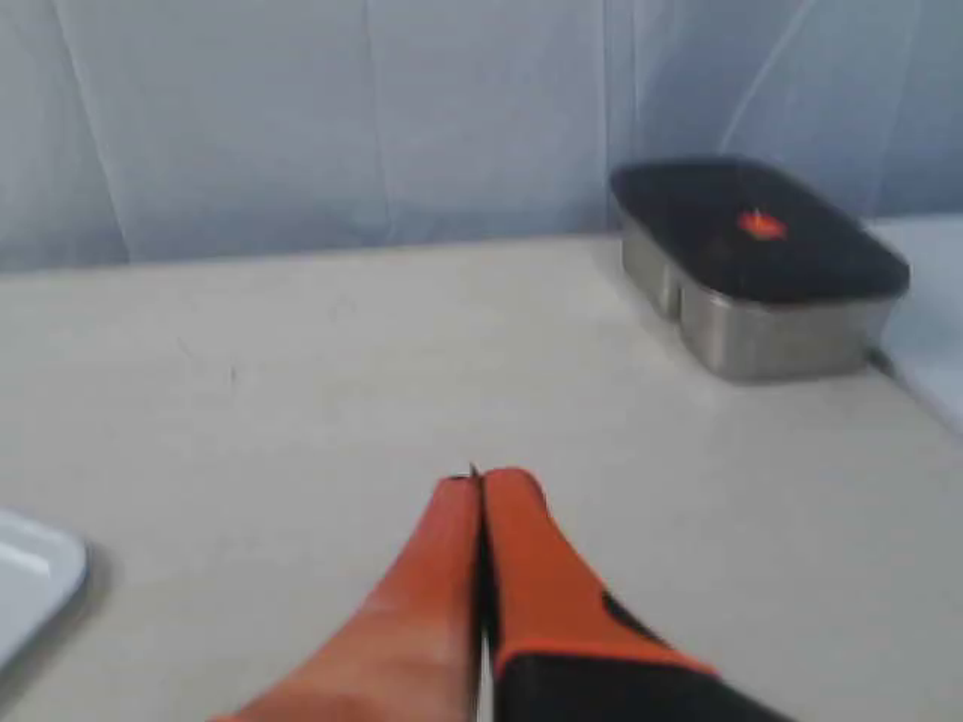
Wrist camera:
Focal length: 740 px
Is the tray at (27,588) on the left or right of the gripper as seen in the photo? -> Left
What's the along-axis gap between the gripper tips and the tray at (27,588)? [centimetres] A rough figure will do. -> 19 centimetres
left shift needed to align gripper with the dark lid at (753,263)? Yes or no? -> No
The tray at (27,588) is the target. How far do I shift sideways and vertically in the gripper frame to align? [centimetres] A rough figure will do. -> 21 centimetres to the left, then 16 centimetres down
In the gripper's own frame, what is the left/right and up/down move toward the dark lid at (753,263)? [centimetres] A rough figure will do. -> 18 centimetres to the right, then 6 centimetres down
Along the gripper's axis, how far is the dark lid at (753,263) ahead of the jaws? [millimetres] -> 371 millimetres
